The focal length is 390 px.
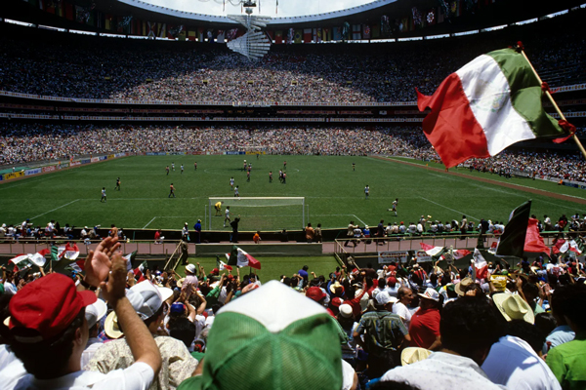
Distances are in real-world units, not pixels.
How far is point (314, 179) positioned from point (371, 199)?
35.6 ft

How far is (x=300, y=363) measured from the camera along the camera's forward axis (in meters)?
1.54

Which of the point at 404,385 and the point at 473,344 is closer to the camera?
the point at 404,385

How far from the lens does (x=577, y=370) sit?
3.31 meters

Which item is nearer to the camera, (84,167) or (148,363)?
(148,363)

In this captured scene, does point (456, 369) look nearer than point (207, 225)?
Yes

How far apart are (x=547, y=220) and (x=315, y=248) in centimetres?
1436

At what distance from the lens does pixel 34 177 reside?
1714 inches

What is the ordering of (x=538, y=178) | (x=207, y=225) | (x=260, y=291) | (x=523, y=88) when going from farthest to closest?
1. (x=538, y=178)
2. (x=207, y=225)
3. (x=523, y=88)
4. (x=260, y=291)

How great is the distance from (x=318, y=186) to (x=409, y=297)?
3178 centimetres

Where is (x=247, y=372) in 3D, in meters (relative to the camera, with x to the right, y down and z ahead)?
(-0.18, 0.69, 1.52)

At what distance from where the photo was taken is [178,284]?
1012 centimetres

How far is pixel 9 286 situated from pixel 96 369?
269 inches

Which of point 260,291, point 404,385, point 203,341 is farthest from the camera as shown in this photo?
point 203,341

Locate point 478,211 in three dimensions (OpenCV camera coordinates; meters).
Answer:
(13.79, 1.20, 29.25)

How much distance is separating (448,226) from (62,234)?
21.8 meters

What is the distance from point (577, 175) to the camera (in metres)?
42.5

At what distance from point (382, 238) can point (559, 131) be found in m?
13.2

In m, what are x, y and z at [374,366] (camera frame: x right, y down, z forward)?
(0.97, 2.03, 4.65)

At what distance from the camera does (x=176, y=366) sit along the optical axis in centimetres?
296

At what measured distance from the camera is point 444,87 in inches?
259

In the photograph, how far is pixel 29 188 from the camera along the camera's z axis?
36.8 metres

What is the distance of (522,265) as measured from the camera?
490 inches
